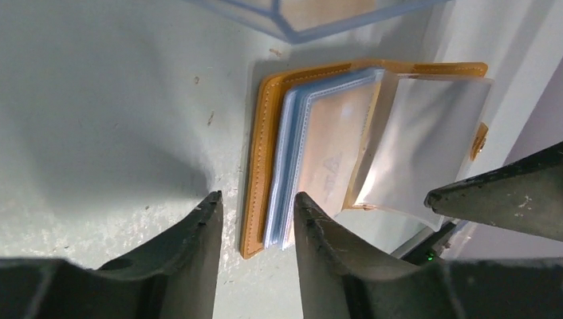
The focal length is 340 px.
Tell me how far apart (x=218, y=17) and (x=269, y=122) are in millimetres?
50

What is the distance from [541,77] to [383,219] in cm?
34.8

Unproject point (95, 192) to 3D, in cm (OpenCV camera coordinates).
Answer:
(-6.3, 1.1, 11.2)

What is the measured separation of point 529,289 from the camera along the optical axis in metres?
0.034

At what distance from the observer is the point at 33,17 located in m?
0.079

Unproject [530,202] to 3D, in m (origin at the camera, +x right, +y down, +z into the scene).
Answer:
(0.121, 0.021, 0.173)

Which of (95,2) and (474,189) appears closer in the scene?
(95,2)

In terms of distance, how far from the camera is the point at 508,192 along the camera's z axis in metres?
0.174

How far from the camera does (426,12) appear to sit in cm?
20.1

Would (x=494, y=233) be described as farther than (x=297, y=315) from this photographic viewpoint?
Yes

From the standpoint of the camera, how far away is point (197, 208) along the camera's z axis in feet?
0.393

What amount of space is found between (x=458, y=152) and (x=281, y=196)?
10.9 centimetres

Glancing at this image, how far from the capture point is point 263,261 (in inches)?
8.27

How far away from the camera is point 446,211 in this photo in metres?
0.196

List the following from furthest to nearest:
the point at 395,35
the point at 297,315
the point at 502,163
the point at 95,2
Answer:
the point at 502,163 > the point at 297,315 > the point at 395,35 > the point at 95,2

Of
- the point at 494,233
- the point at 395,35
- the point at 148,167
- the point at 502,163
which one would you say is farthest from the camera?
the point at 494,233

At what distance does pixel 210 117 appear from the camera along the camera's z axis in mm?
130

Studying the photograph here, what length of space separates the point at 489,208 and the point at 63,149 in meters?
0.196

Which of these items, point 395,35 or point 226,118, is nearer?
point 226,118

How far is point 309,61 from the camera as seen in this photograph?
6.05 inches

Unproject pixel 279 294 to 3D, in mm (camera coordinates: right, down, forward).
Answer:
(-2, 98, 249)

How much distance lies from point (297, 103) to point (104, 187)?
3.17 inches

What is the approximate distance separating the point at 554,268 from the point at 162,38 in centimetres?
10.5
